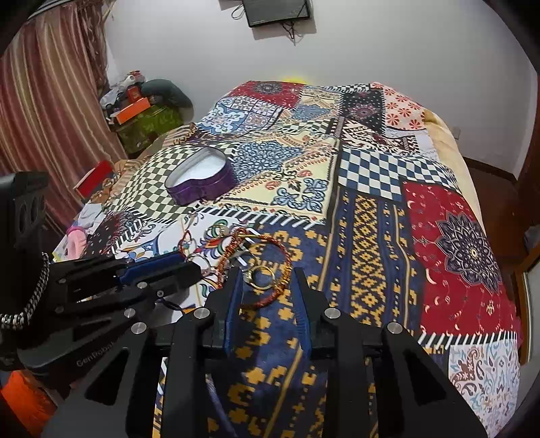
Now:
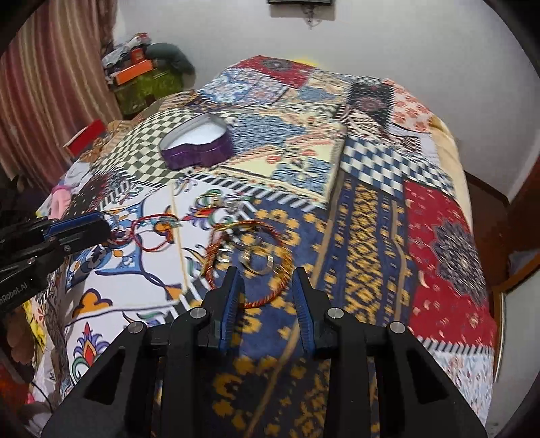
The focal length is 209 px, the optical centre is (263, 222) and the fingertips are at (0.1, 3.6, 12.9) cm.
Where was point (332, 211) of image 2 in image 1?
[333, 225]
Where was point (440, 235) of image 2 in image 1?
[445, 229]
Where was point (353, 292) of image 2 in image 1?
[359, 298]
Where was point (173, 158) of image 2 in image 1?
[180, 195]
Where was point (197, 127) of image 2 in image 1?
[199, 162]
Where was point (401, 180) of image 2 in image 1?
[399, 182]
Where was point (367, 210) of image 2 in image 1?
[367, 219]
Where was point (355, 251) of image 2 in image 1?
[359, 259]
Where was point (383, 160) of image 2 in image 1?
[380, 167]
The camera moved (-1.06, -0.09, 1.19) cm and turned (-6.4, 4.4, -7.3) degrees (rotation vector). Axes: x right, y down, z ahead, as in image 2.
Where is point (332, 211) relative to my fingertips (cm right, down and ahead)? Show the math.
Match in image 1: (333, 225)
Lens distortion: small
Without the rotation = (333, 225) rotated by (6.4, -4.4, 7.3) degrees = (316, 210)
Disparity in x = 316 - 332 = -16 px
Pixels from centre = 316 - 263 = 53 px
Depth = (focal length * move right - pixels from centre * move ahead) / disparity = (209 * (-1.06) - 53 * 1.19) / (-16) = (-221.54 - 63.07) / (-16) = -284.61 / (-16) = 17.8 cm
Right of the camera ~ 6.2 cm
Down from the camera ~ -1.0 cm
From the fingertips = (right, down, depth) - fingertips = (6.2, -1.0, 17.8) - (0.1, 3.6, 12.9) = (6.1, -4.6, 4.9) cm
Would the fingertips close on that exact spot? no
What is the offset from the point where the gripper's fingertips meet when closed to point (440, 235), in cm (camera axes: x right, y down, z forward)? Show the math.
Match in image 1: (445, 229)
Lens distortion: noticeable, but triangulation still works here
Without the rotation = (445, 229) rotated by (6.4, -4.4, 7.3) degrees = (417, 227)
Disparity in x = 417 - 440 = -23 px
Pixels from centre = 417 - 263 = 154 px
Depth = (focal length * move right - pixels from centre * move ahead) / disparity = (209 * (-1.06) - 154 * 1.19) / (-23) = (-221.54 - 183.26) / (-23) = -404.8 / (-23) = 17.6 cm
Right of the camera ~ 20.6 cm
Down from the camera ~ 1.4 cm
From the fingertips = (right, down, depth) - fingertips = (20.6, 1.4, 17.6) - (0.1, 3.6, 12.9) = (20.5, -2.2, 4.7) cm
Would the fingertips close on that exact spot? no
